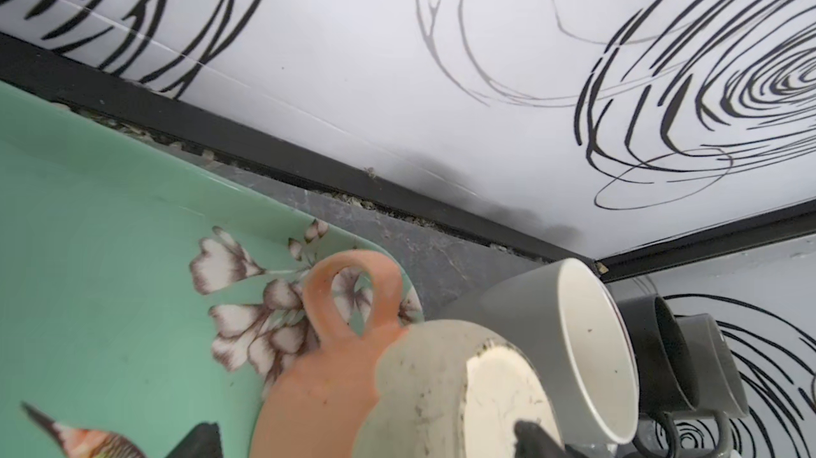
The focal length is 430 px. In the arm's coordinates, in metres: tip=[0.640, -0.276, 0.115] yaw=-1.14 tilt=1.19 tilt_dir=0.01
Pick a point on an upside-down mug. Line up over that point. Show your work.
Upside-down mug: pixel (356, 443)
Going straight down, the gripper lands at: (176, 450)
Error right in the picture ~ 0.027 m
Error up in the picture ~ 0.001 m
Picture right, in the arm's axes = (cos(yaw), sin(yaw)) = (cos(-1.14), sin(-1.14)) = (0.418, -0.909)
Picture up, in the arm's axes = (-sin(yaw), cos(yaw)) = (0.909, 0.418)
Move = error right * picture right + error up * picture up = 0.027 * (0.418, -0.909) + 0.001 * (0.909, 0.418) = (0.012, -0.024) m
Goal = tip + move = (0.640, -0.276) + (0.012, -0.024) = (0.652, -0.300) m
Length of the move = sqrt(0.012**2 + (-0.024)**2) = 0.027 m
Already lined up (within 0.02 m)? 0.027 >= 0.02, so no
